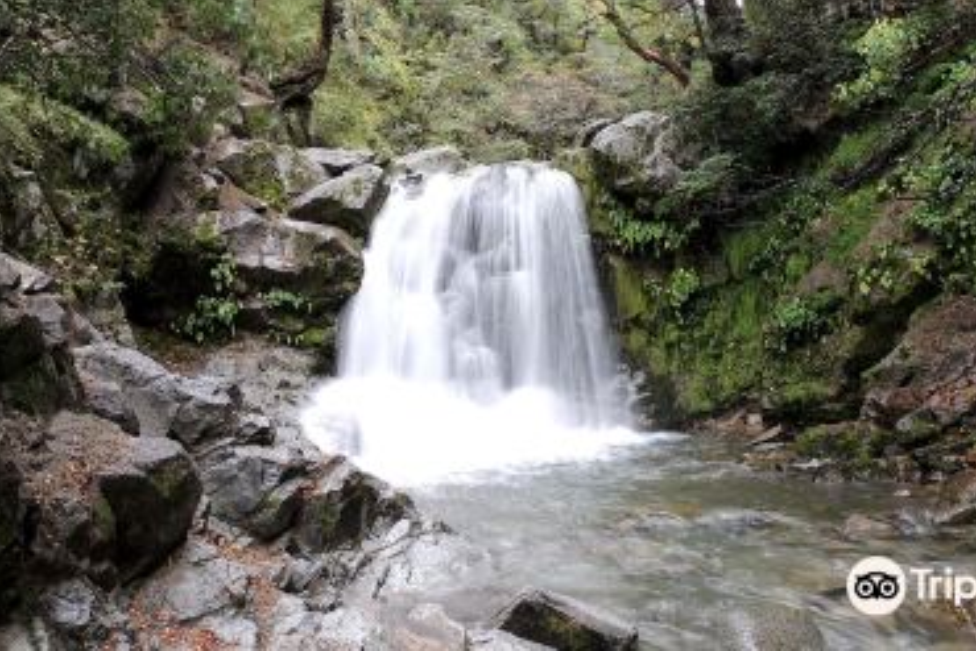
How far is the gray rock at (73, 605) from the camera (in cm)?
451.2
